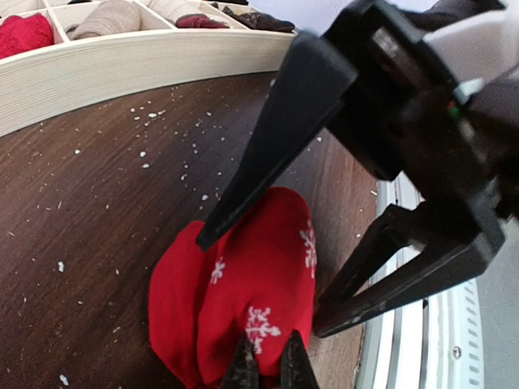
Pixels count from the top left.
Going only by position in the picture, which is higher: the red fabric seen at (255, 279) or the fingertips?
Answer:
the red fabric seen at (255, 279)
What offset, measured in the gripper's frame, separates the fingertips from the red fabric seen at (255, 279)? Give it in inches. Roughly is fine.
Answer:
0 in left; 1 in up; 0 in forward
